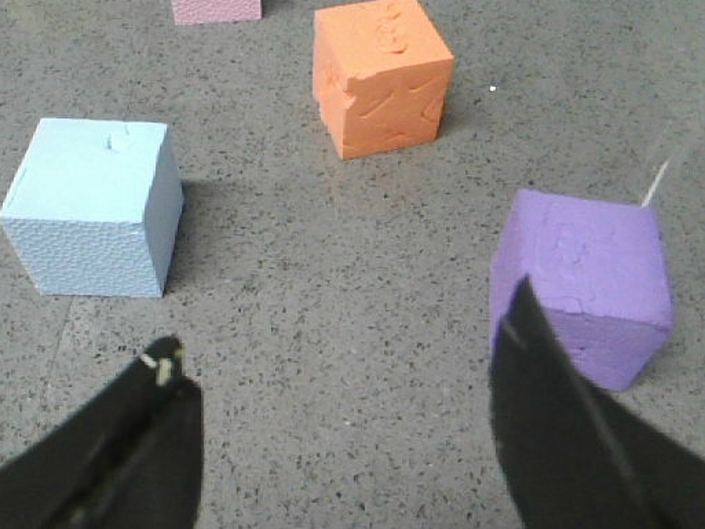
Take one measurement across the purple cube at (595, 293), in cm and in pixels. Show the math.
Physical size ≈ 7.7 cm
Edges: (491, 278), (671, 304)
Apparent size = √((671 - 491)² + (304 - 278)²) = 182 px
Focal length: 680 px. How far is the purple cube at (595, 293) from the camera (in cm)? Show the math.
Depth = focal length × physical size / apparent size = 680 × 7.7 / 182 = 28.8 cm
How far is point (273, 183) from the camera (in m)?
0.376
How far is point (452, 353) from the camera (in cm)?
31.1
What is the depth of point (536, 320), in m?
0.122
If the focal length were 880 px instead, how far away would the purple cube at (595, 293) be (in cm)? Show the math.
Depth = focal length × physical size / apparent size = 880 × 7.7 / 182 = 37.2 cm
